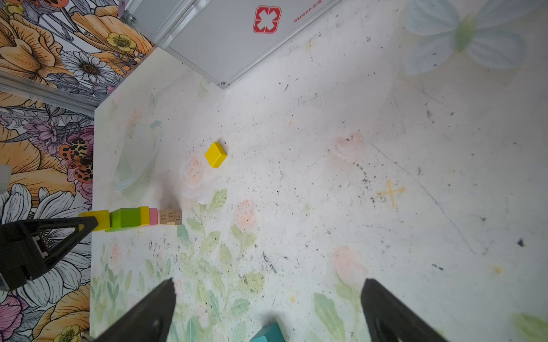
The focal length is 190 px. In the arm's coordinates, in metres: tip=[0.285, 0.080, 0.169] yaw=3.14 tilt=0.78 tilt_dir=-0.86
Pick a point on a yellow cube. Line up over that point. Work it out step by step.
Yellow cube: at (215, 154)
Spot straight below the gripper: (339, 237)
Offset right in the picture: about -0.194 m
Offset up in the picture: about 0.113 m
Picture right, in the arm's axes = (cos(yaw), sin(yaw)) = (cos(3.14), sin(3.14)) = (-1.000, 0.002)
Picture up, in the arm's axes = (-sin(yaw), cos(yaw)) = (-0.002, -1.000)
Move = offset right * picture right + offset up * picture up = -0.194 * (-1.000, 0.002) + 0.113 * (-0.002, -1.000) = (0.194, -0.113) m
New position = tip + move = (0.285, 0.080) + (0.194, -0.113) = (0.479, -0.033) m
Length of the move = sqrt(0.194^2 + (-0.113)^2) = 0.225 m
Already lined up (within 0.02 m)? 0.225 >= 0.02, so no
